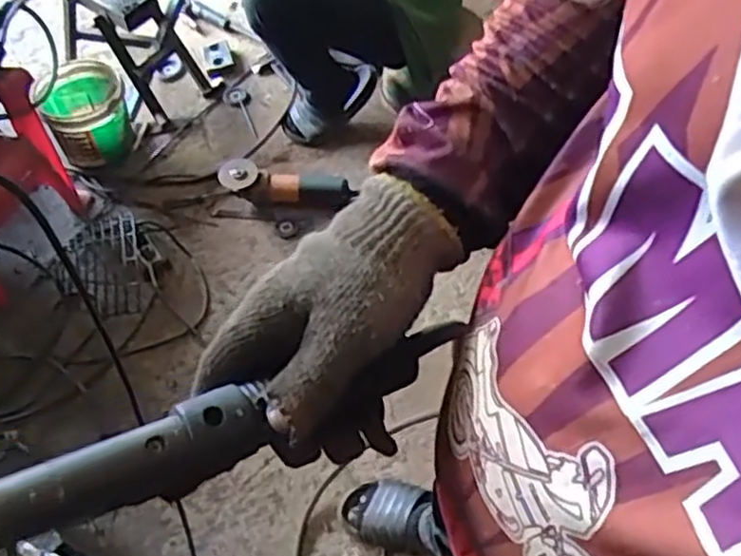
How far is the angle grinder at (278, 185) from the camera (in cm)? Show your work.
Edges: (216, 173), (352, 199)
True span ≈ 31.1 cm
Span in the image = sqrt((352 - 216)^2 + (199 - 173)^2) = 138 px
Focal length ≈ 730 px
Depth = focal length * true span / span in the image = 730 * 31.1 / 138 = 164.5 cm
